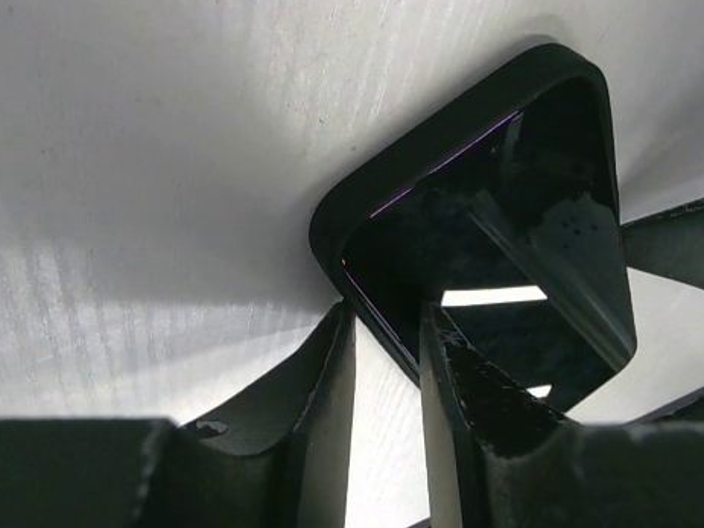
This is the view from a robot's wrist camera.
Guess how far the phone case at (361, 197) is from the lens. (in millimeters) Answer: about 121 mm
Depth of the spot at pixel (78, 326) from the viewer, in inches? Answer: about 4.6 in
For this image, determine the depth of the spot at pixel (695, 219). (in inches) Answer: about 6.7 in
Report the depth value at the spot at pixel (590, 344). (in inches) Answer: about 7.8 in
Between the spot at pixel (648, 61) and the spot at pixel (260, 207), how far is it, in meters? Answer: about 0.108 m
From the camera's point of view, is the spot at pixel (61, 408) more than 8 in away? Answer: no
